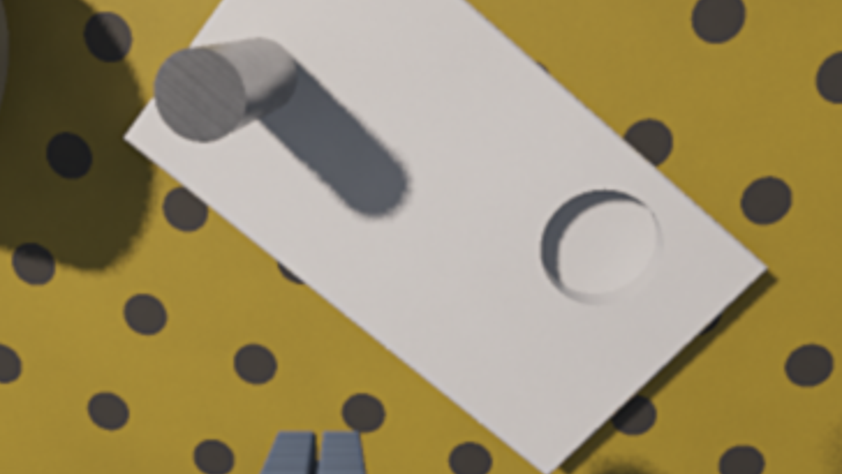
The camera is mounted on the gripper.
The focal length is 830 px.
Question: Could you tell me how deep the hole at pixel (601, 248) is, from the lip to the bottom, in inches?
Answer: 0.3

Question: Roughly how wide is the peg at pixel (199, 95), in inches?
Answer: 0.5

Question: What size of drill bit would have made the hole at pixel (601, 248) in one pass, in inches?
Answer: 0.9

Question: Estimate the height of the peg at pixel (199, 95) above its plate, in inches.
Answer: 1.4

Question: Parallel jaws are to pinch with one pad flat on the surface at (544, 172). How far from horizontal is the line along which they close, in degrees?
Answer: 90

